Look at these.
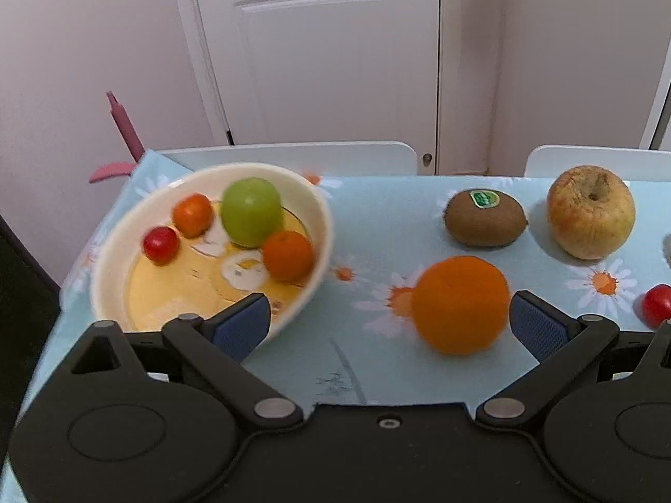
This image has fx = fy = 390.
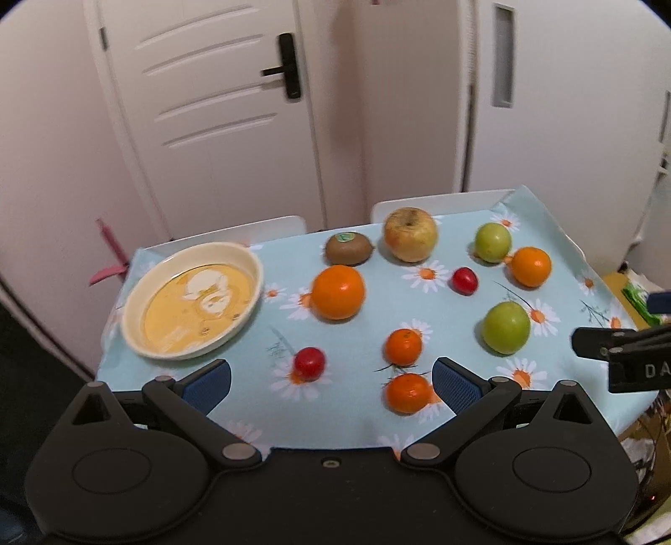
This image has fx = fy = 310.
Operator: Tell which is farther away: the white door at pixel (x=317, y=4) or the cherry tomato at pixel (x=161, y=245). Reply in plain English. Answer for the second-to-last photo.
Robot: The white door is the more distant one.
